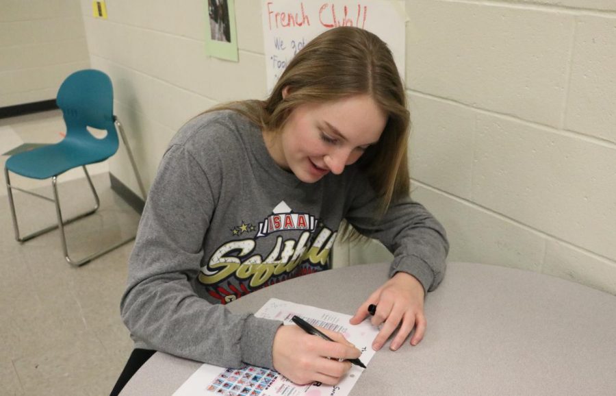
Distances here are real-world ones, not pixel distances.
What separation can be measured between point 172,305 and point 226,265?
262 millimetres

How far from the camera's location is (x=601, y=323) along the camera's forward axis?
0.87 m

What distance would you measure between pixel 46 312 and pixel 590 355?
2076 mm

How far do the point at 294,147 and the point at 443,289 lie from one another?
1.26ft

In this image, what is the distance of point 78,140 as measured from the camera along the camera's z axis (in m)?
2.80

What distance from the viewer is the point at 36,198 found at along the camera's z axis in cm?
328

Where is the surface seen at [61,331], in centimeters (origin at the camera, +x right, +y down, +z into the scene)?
(-97, 53, 209)

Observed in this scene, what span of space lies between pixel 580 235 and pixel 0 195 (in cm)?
342

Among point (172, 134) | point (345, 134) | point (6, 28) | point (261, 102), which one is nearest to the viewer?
point (345, 134)

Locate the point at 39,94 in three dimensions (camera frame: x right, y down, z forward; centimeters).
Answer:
(-251, -96, 496)

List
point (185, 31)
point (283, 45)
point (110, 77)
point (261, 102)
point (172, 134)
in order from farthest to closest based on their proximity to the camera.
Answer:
point (110, 77) > point (172, 134) > point (185, 31) > point (283, 45) > point (261, 102)

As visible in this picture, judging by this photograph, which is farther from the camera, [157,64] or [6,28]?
[6,28]

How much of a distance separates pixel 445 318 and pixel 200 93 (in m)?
1.55

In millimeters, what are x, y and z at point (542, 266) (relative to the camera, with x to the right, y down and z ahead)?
(486, 142, 1101)

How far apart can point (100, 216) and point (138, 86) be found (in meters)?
0.85

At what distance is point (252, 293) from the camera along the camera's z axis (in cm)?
99

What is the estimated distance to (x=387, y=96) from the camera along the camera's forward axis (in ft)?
3.07

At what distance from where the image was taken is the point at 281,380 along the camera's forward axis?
0.77 meters

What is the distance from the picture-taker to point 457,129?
1.17 metres

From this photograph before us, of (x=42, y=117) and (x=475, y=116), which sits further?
(x=42, y=117)

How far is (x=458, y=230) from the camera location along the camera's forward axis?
4.16ft

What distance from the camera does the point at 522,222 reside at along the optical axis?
43.4 inches

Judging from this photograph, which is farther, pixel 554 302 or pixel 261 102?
pixel 261 102
